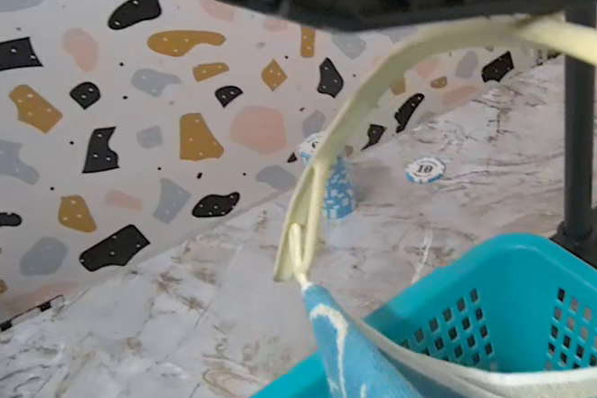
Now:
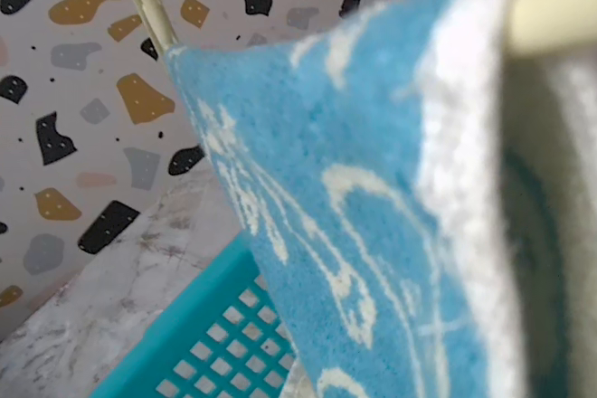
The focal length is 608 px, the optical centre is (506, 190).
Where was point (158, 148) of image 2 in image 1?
[192, 187]
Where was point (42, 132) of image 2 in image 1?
[94, 142]
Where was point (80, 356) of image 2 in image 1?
[71, 388]
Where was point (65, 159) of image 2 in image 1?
[104, 173]
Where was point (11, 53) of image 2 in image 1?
[99, 63]
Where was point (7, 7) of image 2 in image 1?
[115, 22]
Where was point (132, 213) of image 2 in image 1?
[142, 242]
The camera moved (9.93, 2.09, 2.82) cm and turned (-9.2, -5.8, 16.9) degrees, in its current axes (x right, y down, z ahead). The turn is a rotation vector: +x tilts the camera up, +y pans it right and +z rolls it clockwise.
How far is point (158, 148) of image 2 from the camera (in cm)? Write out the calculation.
Same point in image 1: (192, 187)
Lens distortion: small
Without the rotation = (192, 187) rotated by (9.2, 5.8, -16.9) degrees = (263, 172)
Parallax in x = 263 − 158 = 105 px
Pixels from centre = 263 − 506 = -243 px
Depth = (focal length × move right − pixels from centre × move ahead) ÷ parallax = (608 × 9.93 − (-243) × 2.82) ÷ 105 = (6037.44 − (-685.26)) ÷ 105 = 6722.7 ÷ 105 = 64.0 cm
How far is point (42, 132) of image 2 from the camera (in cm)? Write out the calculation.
Same point in image 1: (94, 142)
Lens distortion: small
Without the rotation = (94, 142) rotated by (9.2, 5.8, -16.9) degrees = (164, 158)
Parallax in x = 164 − 42 = 122 px
Pixels from centre = 164 − 506 = -342 px
Depth = (focal length × move right − pixels from centre × move ahead) ÷ parallax = (608 × 9.93 − (-342) × 2.82) ÷ 122 = (6037.44 − (-964.44)) ÷ 122 = 7001.88 ÷ 122 = 57.4 cm
